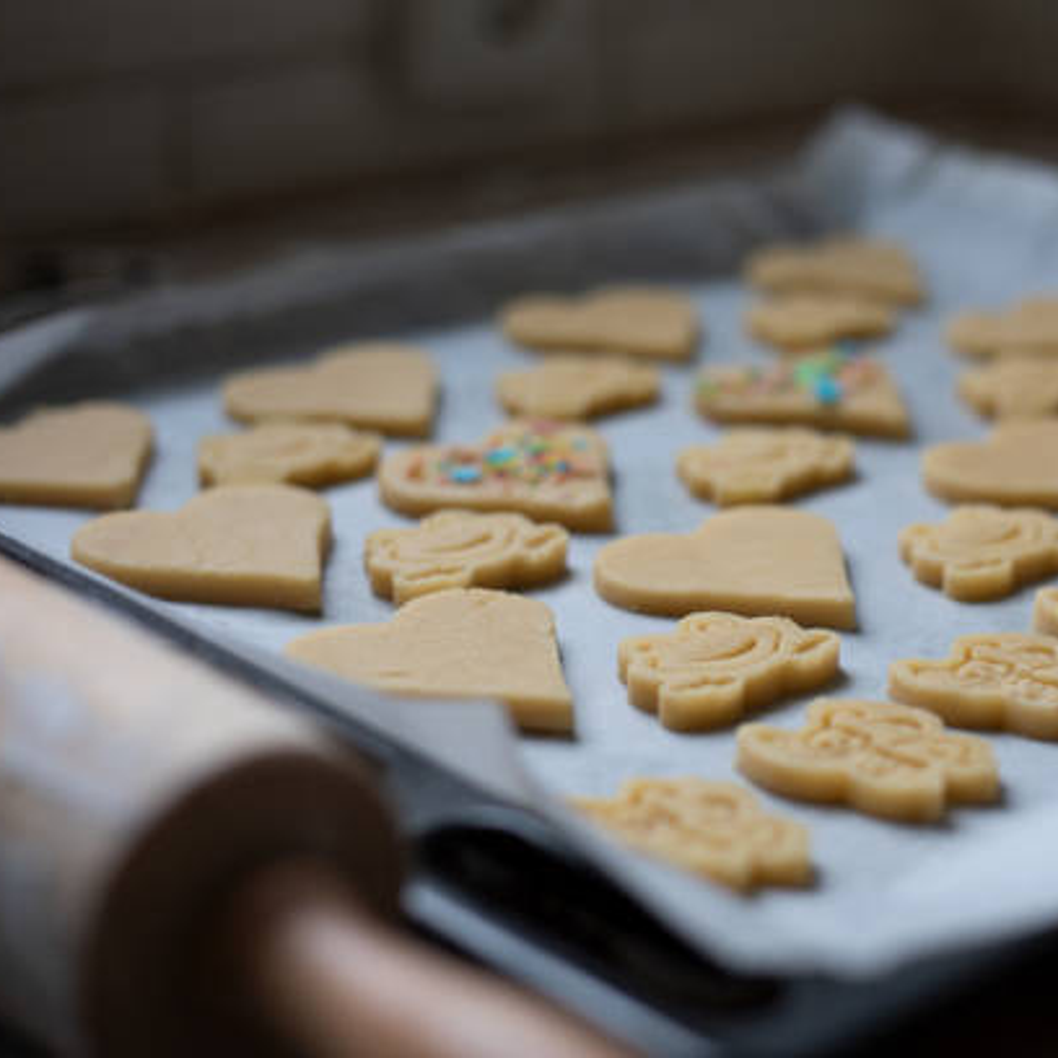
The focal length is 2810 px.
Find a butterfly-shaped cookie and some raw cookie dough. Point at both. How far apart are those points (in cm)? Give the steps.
Butterfly-shaped cookie: at (869, 761), depth ≈ 55.6 cm
Raw cookie dough: at (455, 654), depth ≈ 60.1 cm
Difference across the image ≈ 8.9 cm
Depth difference = 60.1 - 55.6 = 4.5 cm
Total distance = √(difference across the image² + depth difference²) = √(8.9² + 4.5²) = 10.0 cm
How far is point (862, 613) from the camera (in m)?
0.65
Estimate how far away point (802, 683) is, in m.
0.60
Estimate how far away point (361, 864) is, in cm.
48.3
